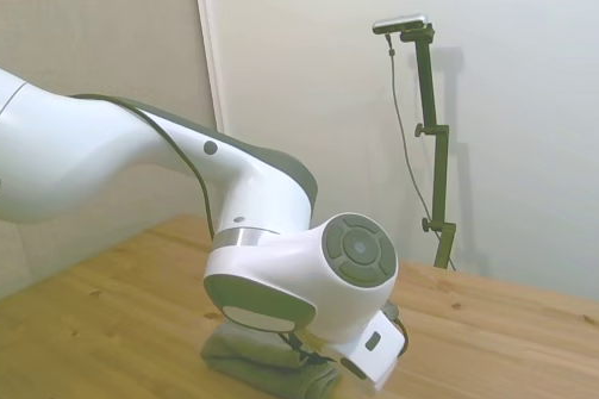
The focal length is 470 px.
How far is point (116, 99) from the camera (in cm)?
42.5
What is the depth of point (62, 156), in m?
0.35
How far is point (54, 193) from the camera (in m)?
0.35
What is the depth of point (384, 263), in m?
0.40
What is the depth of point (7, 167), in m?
0.33
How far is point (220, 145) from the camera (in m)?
0.47
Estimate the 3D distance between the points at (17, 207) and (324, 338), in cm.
32.0
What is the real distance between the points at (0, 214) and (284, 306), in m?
0.24
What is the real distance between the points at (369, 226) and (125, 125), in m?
0.23
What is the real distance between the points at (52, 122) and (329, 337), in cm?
33.4
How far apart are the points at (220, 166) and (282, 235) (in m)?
0.10
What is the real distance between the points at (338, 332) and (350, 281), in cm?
11.2
